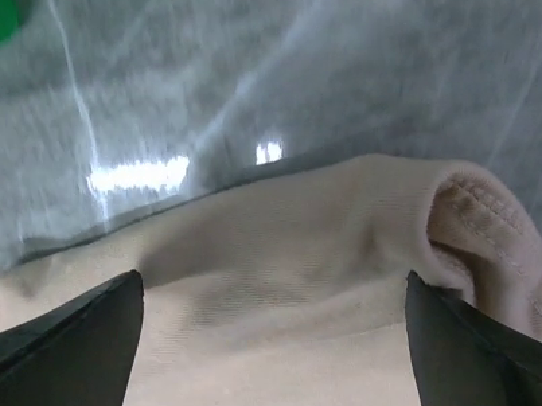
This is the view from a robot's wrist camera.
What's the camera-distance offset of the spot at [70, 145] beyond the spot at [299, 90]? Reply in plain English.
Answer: The spot at [70, 145] sits 1 inch further back.
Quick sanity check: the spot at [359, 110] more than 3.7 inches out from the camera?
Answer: Yes.
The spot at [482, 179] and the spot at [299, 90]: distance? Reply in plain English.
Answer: Around 2 inches, point to point.
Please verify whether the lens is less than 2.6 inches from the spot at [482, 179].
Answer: No.
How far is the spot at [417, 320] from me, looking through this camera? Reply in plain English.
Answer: Around 5 inches.
